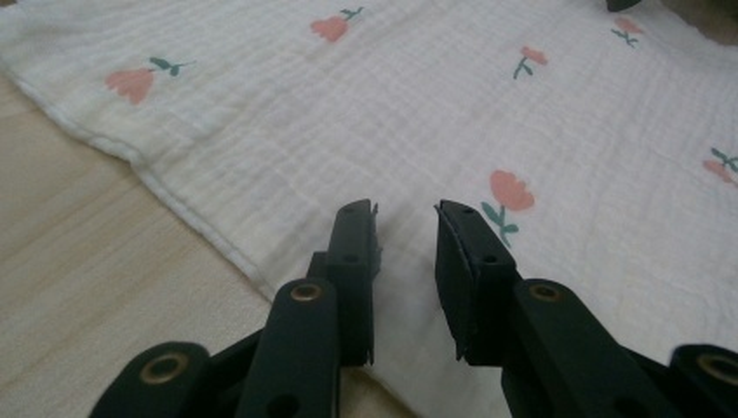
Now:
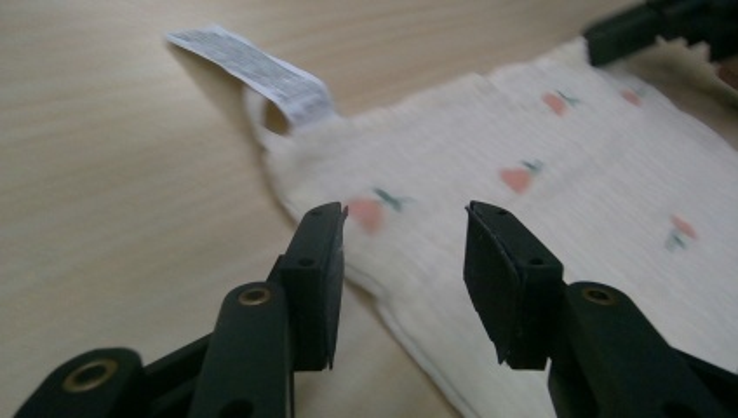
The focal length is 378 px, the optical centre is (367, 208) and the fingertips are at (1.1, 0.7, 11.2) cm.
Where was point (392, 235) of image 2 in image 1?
[167, 101]
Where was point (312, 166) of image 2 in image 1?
[56, 39]
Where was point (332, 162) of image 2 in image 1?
[90, 35]
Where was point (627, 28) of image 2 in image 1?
out of view
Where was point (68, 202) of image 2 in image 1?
out of view
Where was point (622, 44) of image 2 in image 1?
out of view
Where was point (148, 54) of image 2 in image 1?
out of view
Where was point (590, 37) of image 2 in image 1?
out of view
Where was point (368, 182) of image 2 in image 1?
[138, 51]
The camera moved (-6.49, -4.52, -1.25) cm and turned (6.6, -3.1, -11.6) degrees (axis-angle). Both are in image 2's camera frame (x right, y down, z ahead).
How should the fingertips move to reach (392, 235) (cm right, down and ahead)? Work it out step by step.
Match in image 1: (167, 101)
Lens distortion: small
Without the rotation = (167, 101) rotated by (-6.6, 3.1, 11.6) degrees = (218, 115)
Parallax in x = 218 - 392 = -174 px
Pixels from centre = 218 - 367 = -149 px
Depth = (focal length × move right - pixels from centre × move ahead) / parallax = (378 × (-6.49) - (-149) × (-1.25)) / (-174) = (-2453.22 - 186.25) / (-174) = -2639.47 / (-174) = 15.2 cm
Right of the camera = (x - centre x) × depth / focal length = (392 - 367) × 15.2 / 378 = 1.0 cm
Down from the camera = (y - centre y) × depth / focal length = (235 - 208) × 15.2 / 378 = 1.1 cm
From the fingertips = (right, down, depth) - fingertips = (1.0, 1.1, 15.2) - (1.1, 0.7, 11.2) = (-0.1, 0.4, 4.0) cm
If I closed now, would that point be between the fingertips? no
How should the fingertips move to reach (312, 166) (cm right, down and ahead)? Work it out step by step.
Match in image 1: (56, 39)
Lens distortion: small
Without the rotation = (56, 39) rotated by (-6.6, 3.1, 11.6) degrees = (135, 43)
Parallax in x = 135 - 312 = -177 px
Pixels from centre = 135 - 367 = -232 px
Depth = (focal length × move right - pixels from centre × move ahead) / parallax = (378 × (-6.49) - (-232) × (-1.25)) / (-177) = (-2453.22 - 290) / (-177) = -2743.22 / (-177) = 15.5 cm
Right of the camera = (x - centre x) × depth / focal length = (312 - 367) × 15.5 / 378 = -2.3 cm
Down from the camera = (y - centre y) × depth / focal length = (166 - 208) × 15.5 / 378 = -1.7 cm
From the fingertips = (right, down, depth) - fingertips = (-2.3, -1.7, 15.5) - (1.1, 0.7, 11.2) = (-3.4, -2.4, 4.3) cm
If I closed now, would that point be between the fingertips? no
